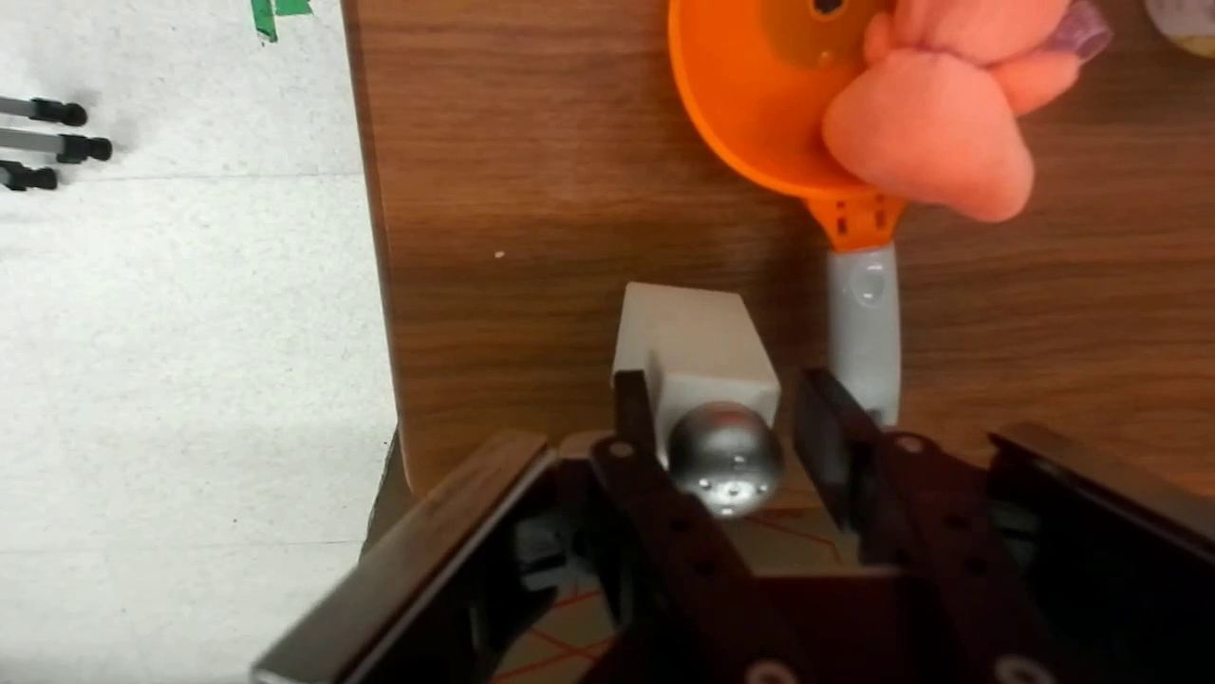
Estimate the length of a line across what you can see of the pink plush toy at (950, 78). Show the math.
True size ≈ 4.1 cm
Opposite edges: (864, 36), (1024, 114)
Size in the image = √((1024 - 864)² + (114 - 36)²) = 178 px
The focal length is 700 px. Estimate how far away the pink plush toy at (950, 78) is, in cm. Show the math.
Depth = focal length · true size / size in the image = 700 · 4.1 / 178 = 16.1 cm
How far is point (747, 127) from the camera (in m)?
0.181
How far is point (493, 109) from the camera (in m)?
0.194
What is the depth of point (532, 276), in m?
0.214
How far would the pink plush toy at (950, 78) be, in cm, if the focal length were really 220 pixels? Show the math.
Depth = focal length · true size / size in the image = 220 · 4.1 / 178 = 5.1 cm
